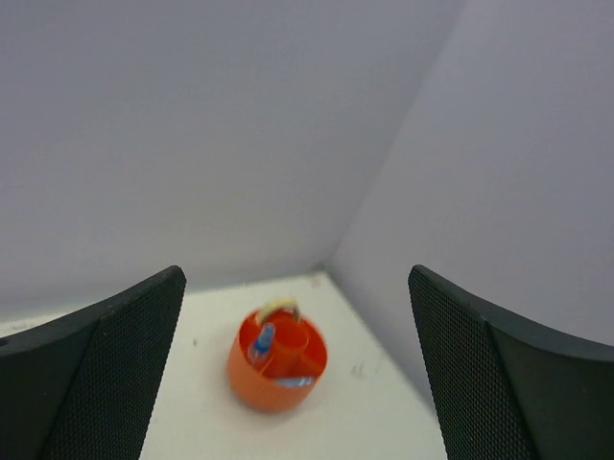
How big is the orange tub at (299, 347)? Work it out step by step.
Actual span ≈ 15.7 cm
Opposite edges: (234, 390), (314, 327)
Span in pixels = √((314 − 234)² + (390 − 327)²) = 102 px
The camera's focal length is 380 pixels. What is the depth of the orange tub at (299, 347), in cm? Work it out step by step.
Depth = focal length × actual span ÷ span in pixels = 380 × 15.7 ÷ 102 = 58.5 cm
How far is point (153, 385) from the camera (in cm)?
12.4
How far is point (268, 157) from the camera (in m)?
0.636
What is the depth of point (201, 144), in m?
0.555
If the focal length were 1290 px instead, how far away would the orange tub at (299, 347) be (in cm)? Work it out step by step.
Depth = focal length × actual span ÷ span in pixels = 1290 × 15.7 ÷ 102 = 198.6 cm
